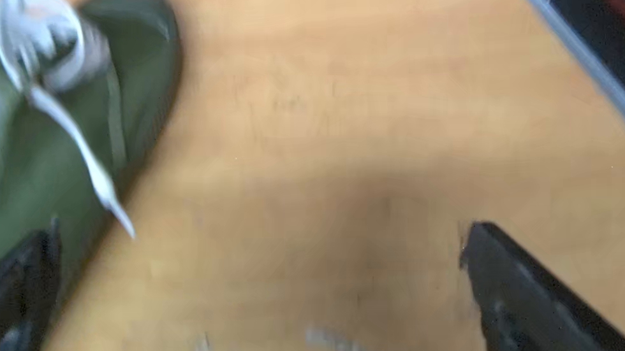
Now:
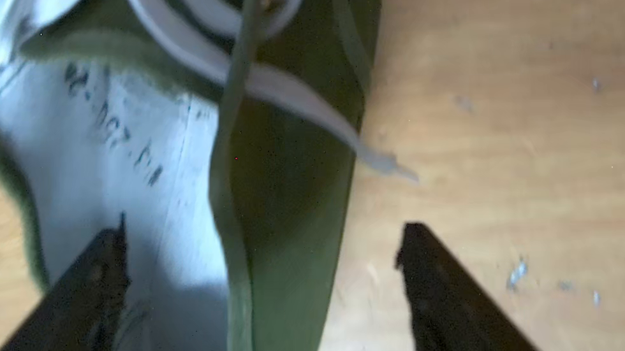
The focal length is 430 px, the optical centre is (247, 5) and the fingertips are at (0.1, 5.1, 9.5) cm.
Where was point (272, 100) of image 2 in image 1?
[47, 112]
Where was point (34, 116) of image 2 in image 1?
out of view
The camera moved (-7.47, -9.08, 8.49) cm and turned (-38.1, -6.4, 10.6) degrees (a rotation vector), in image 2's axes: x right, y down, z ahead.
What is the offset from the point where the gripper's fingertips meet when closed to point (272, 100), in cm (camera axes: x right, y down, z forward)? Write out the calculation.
In image 1: (47, 112)
Lens distortion: small
Corrected for the turn = (47, 112) rotated by (38.1, 6.4, -10.6) degrees = (93, -152)
Shift in y = -152 - 100 = -252 px
Pixels from centre = -152 - 5 = -157 px
Depth = (focal length * move down - pixels from centre * move ahead) / shift = (430 * (-9.08) - (-157) * 8.49) / (-252) = (-3904.4 - (-1332.93)) / (-252) = -2571.47 / (-252) = 10.2 cm
Right of the camera ≈ 0.6 cm
Down from the camera ≈ 2.1 cm
Offset = (right, down, depth) - fingertips = (0.6, 2.1, 10.2) - (0.1, 5.1, 9.5) = (0.5, -3.0, 0.7) cm
If I closed now, would that point be between the fingertips? no
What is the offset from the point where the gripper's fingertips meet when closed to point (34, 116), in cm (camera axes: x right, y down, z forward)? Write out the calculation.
In image 1: out of view, so can't triangulate
Depth by eye ≈ 12.2 cm
Right of the camera ≈ -6.1 cm
Down from the camera ≈ 3.0 cm
Offset = (right, down, depth) - fingertips = (-6.1, 3.0, 12.2) - (0.1, 5.1, 9.5) = (-6.2, -2.1, 2.7) cm
If I closed now, would that point be between the fingertips? no
